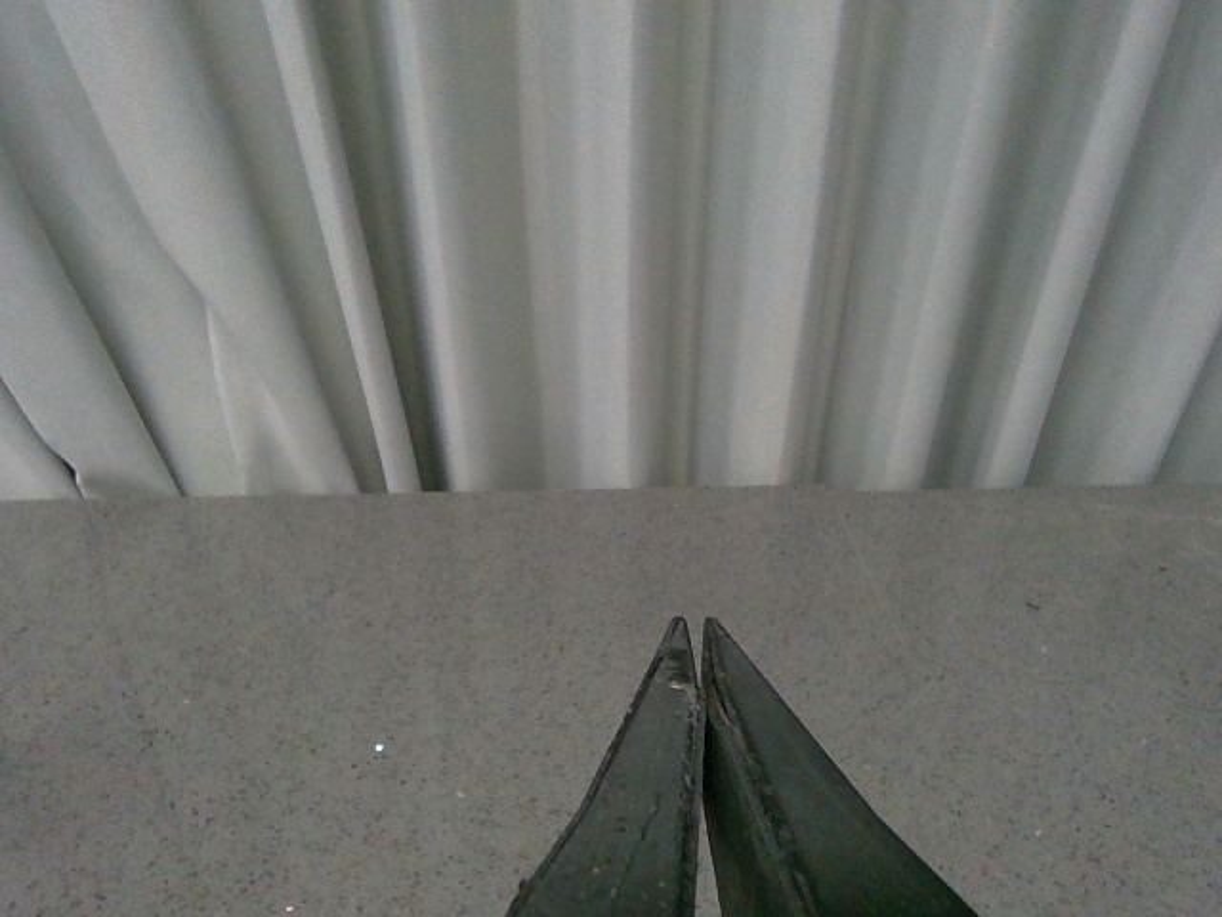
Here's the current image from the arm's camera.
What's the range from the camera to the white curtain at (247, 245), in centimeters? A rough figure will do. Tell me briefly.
Estimated at 52 cm.
